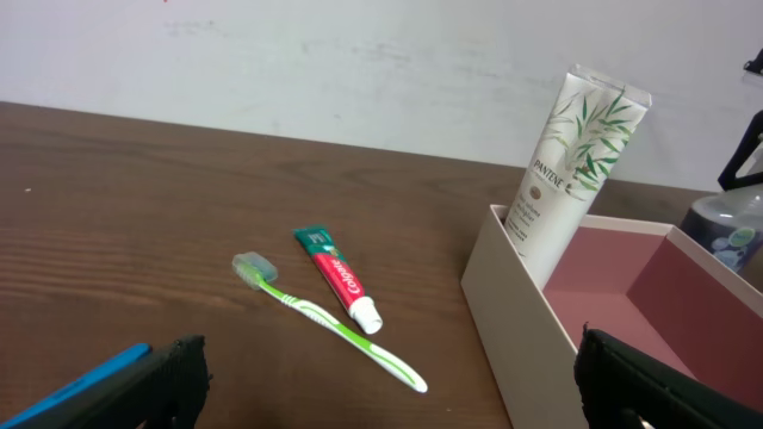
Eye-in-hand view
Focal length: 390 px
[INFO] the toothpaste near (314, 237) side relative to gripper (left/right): Left.
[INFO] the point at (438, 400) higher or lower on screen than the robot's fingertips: Lower.
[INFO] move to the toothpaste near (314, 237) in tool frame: 6.8 cm left, then 11.2 cm down, then 25.6 cm forward.
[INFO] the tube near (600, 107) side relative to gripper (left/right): Right.
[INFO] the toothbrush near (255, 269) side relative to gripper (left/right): Left.
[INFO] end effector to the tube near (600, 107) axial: 17.1 cm.
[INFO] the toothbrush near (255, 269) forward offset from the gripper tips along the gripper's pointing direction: 20.0 cm.
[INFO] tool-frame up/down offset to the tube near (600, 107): 2.8 cm up.
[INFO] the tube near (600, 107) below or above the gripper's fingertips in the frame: Above.
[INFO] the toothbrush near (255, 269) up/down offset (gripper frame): 11.2 cm down.
